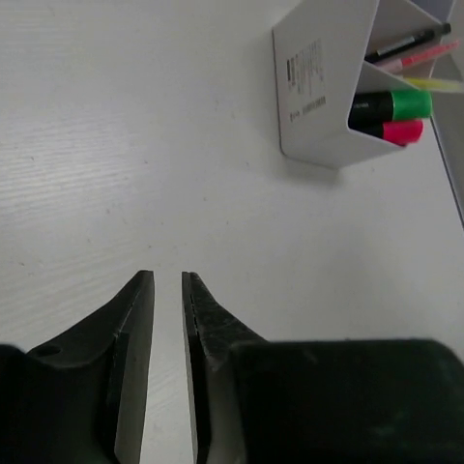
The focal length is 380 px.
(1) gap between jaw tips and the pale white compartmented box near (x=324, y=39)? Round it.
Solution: Approximately 11 in.
